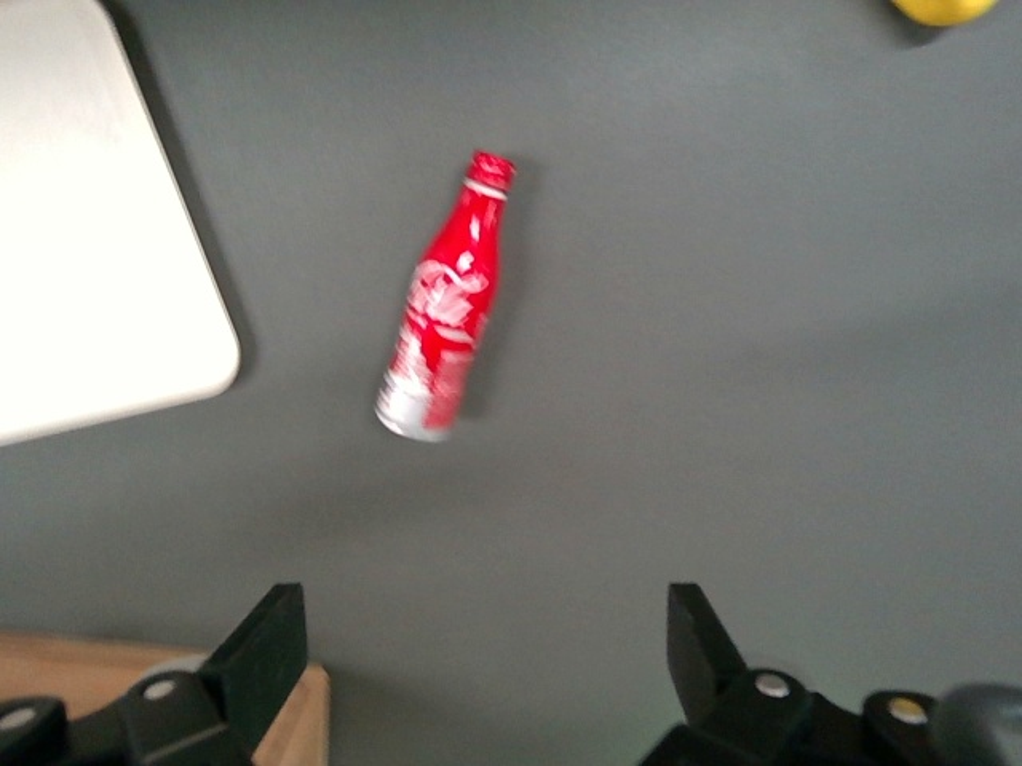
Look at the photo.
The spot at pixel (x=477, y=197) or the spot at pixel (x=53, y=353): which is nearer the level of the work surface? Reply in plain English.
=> The one that's lower is the spot at pixel (x=53, y=353).
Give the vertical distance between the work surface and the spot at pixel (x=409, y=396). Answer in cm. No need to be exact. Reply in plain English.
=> The spot at pixel (x=409, y=396) is 5 cm above the work surface.
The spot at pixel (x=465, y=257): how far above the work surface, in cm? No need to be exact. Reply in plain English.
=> The spot at pixel (x=465, y=257) is 4 cm above the work surface.
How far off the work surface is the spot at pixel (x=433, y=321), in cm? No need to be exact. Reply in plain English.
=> The spot at pixel (x=433, y=321) is 5 cm above the work surface.
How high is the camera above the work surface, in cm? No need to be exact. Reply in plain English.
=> The lens's height over the work surface is 42 cm.
